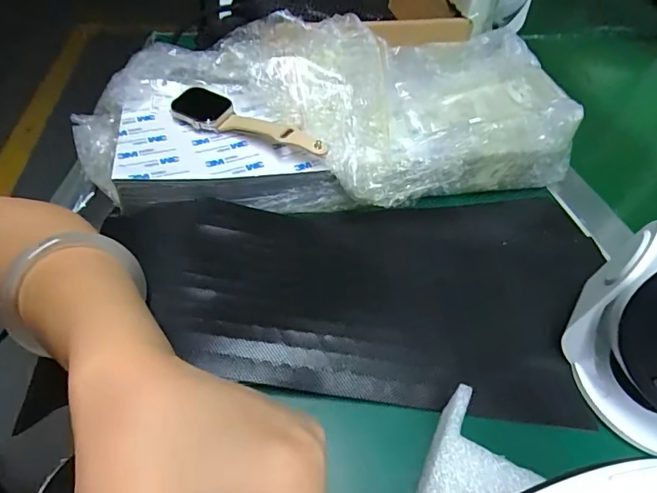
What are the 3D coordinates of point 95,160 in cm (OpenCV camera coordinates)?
(-17.6, -6.5, 32.6)

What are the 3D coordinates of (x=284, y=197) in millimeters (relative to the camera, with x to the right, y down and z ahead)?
(-32, -37, 315)

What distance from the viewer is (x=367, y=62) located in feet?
1.082

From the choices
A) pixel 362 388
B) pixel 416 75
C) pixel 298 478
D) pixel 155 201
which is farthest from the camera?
pixel 416 75

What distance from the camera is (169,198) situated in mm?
299

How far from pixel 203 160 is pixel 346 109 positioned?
108 mm

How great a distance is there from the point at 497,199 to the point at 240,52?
23.9 centimetres

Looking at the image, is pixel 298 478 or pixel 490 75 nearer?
pixel 298 478

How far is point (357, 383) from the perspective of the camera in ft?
0.763

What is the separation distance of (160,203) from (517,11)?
57.8 cm

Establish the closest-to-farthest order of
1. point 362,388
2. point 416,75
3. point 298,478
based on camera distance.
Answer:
point 298,478, point 362,388, point 416,75

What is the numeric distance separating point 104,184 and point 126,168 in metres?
0.044

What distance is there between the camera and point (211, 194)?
0.302 m

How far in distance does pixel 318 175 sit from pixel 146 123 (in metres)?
0.137

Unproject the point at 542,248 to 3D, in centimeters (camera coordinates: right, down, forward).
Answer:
(15.8, 0.1, 31.3)

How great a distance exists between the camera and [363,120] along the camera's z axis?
0.304m

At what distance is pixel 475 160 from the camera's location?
1.055ft

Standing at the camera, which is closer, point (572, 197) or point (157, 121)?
point (157, 121)

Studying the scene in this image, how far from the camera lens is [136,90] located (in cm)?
33.6

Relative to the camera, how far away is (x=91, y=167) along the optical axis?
1.070ft

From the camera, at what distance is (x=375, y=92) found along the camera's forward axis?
12.80 inches

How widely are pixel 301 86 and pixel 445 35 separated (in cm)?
16.1
